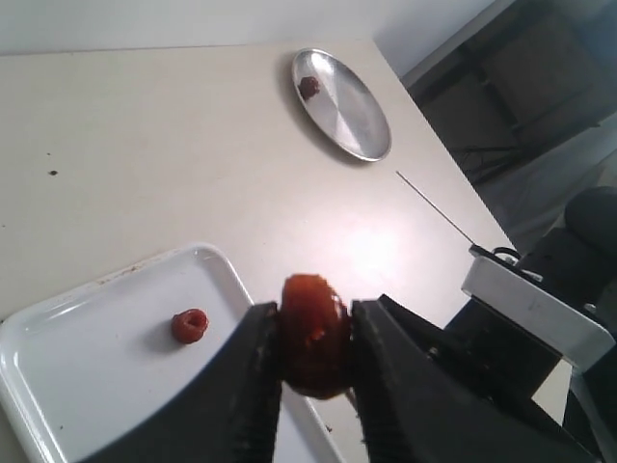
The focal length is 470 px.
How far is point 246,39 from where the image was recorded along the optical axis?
62.5cm

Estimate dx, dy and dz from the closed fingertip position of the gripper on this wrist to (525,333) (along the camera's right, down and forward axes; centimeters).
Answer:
(13.0, 4.2, 16.8)

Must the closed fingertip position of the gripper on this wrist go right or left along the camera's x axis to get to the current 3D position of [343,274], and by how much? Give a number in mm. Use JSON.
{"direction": "right", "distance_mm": 41}

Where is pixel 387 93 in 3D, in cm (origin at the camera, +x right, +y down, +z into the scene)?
(14.8, -21.5, 87.6)

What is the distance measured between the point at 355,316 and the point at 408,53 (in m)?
1.24

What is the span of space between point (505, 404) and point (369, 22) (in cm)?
74.6

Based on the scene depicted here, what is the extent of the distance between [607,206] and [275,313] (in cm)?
31.9

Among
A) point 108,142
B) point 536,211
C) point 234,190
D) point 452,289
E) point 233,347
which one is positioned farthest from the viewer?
point 536,211

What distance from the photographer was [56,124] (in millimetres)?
392

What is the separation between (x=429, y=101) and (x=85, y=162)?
2470mm

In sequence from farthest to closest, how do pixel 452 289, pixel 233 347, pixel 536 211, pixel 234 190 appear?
1. pixel 536 211
2. pixel 452 289
3. pixel 234 190
4. pixel 233 347

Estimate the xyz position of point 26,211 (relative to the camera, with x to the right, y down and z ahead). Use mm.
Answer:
(-201, 1, 343)

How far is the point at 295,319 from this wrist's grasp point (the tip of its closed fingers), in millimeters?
12

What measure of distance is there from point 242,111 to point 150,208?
0.653 feet

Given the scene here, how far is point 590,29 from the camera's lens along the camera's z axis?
116.85 inches

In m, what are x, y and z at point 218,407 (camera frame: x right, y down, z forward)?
(-0.014, 0.030, 0.073)

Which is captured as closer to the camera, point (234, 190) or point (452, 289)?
point (234, 190)

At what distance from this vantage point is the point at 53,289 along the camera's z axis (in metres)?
0.33

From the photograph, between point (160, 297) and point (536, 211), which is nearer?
point (160, 297)

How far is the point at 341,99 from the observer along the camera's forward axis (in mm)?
739

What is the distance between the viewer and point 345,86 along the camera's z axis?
761mm

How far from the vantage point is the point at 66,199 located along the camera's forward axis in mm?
367

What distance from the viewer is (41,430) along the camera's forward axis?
286 mm

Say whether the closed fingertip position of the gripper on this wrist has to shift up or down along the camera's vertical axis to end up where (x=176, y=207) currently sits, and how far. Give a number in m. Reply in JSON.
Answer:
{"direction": "up", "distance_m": 0.034}

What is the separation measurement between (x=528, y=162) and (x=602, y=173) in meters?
0.34

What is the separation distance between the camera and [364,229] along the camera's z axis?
619 millimetres

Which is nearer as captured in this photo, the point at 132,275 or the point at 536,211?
the point at 132,275
